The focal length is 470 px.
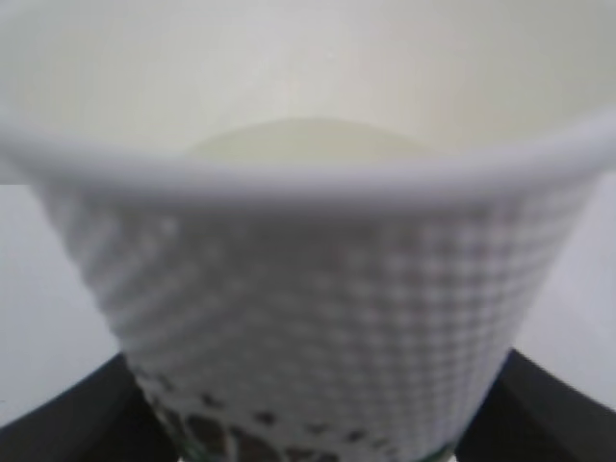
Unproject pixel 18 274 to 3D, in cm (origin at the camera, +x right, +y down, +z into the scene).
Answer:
(-13.2, 2.7, 21.8)

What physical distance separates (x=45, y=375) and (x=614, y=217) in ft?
0.977

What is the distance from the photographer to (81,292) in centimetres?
21.2

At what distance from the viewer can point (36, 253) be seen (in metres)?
0.230

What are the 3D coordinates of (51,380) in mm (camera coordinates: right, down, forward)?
(-95, 61, 176)

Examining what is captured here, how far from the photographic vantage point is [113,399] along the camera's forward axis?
0.075 meters

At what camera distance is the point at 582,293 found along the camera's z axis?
22.6 centimetres

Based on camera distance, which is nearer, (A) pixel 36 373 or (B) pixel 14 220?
(A) pixel 36 373

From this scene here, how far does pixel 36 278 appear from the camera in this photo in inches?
8.54

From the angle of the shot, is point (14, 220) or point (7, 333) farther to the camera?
point (14, 220)

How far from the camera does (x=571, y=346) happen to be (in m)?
0.200

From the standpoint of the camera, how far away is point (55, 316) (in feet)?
0.657

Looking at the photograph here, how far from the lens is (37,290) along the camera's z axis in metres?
0.211

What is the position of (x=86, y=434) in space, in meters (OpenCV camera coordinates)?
(-0.031, 0.031, 0.067)

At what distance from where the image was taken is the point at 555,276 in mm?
234

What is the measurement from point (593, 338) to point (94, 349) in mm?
206

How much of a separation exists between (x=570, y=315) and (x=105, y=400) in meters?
0.205

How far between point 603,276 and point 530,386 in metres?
0.192

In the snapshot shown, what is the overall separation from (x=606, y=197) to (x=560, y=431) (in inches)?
10.69
